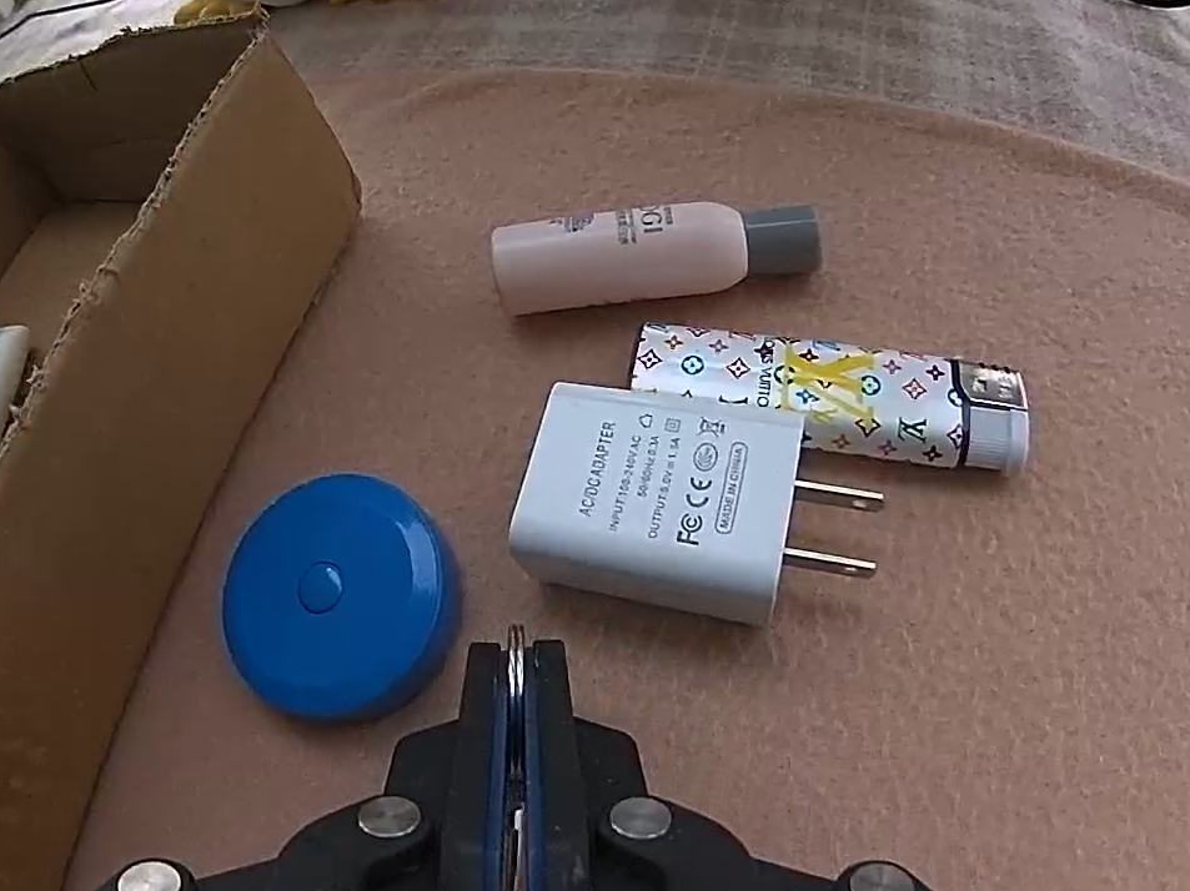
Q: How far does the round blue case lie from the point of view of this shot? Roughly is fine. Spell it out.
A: one hundred forty-three millimetres
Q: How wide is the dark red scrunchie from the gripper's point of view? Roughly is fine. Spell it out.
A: no dark red scrunchie visible
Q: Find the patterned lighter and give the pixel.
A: 837,411
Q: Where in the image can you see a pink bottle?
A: 637,255
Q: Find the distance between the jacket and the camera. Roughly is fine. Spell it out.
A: can't see any jacket
